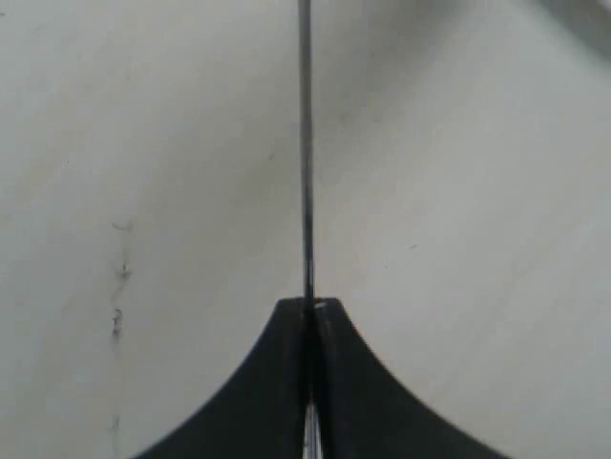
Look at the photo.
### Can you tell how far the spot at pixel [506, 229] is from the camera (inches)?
9.4 in

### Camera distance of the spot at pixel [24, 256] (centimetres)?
22.0 cm

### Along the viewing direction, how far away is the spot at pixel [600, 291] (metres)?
0.245 m

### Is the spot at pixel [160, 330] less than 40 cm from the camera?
yes

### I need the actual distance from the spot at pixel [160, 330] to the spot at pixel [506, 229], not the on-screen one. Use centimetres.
17.8 cm

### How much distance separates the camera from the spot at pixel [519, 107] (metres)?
0.235 m

